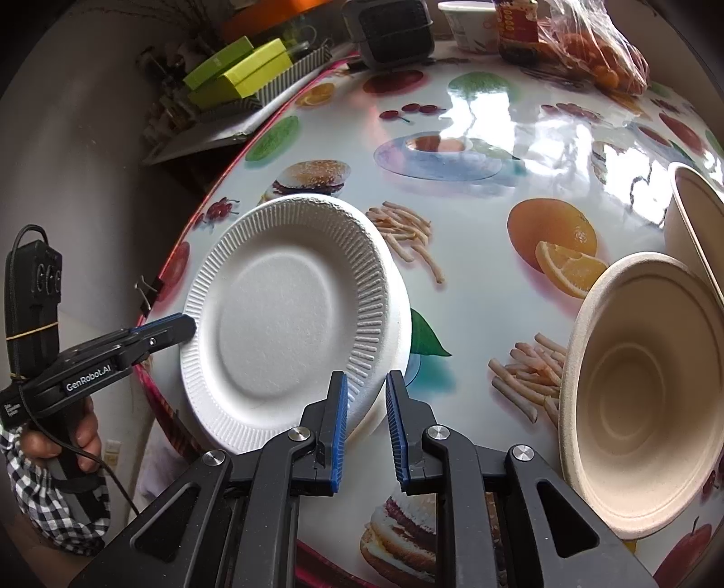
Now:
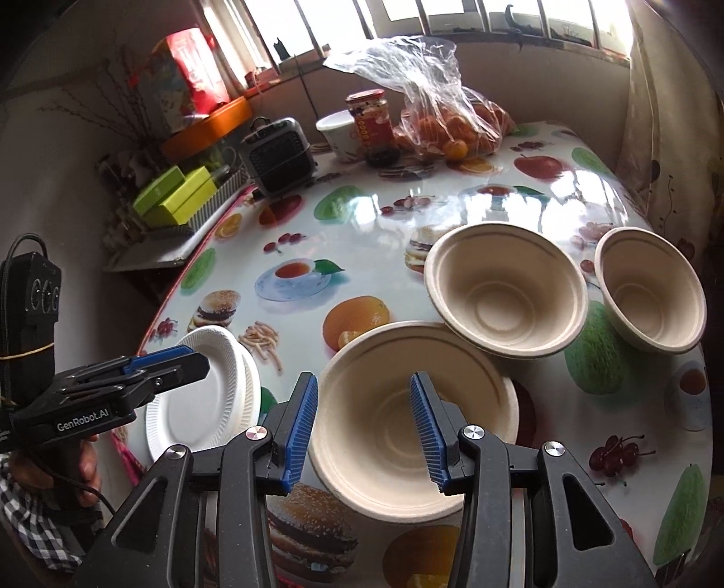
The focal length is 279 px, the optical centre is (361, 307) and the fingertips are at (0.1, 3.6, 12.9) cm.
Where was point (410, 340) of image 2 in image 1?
[663, 281]
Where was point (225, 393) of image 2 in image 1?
[350, 307]
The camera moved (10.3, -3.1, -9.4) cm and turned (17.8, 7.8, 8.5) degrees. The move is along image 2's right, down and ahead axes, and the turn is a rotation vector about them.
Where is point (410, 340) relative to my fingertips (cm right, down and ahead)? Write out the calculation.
Same point in image 1: (663, 281)
Lens distortion: too large to triangulate
Depth by eye ≈ 18.9 cm
Right of the camera = (x − centre x) × depth ÷ focal length = (410 − 361) × 18.9 ÷ 279 = 3.3 cm
Down from the camera = (y − centre y) × depth ÷ focal length = (340 − 307) × 18.9 ÷ 279 = 2.2 cm
Offset = (right, down, depth) − fingertips = (3.3, 2.2, 18.9) − (0.1, 3.6, 12.9) = (3.2, -1.4, 6.0) cm
Is that point where the fingertips would close? no
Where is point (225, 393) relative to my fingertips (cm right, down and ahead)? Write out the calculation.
Same point in image 1: (350, 307)
Lens distortion: too large to triangulate
Depth by eye ≈ 23.0 cm
Right of the camera ≈ -12.7 cm
Down from the camera ≈ 8.1 cm
Offset = (right, down, depth) − fingertips = (-12.7, 8.1, 23.0) − (0.1, 3.6, 12.9) = (-12.8, 4.5, 10.1) cm
Is that point where the fingertips would close? no
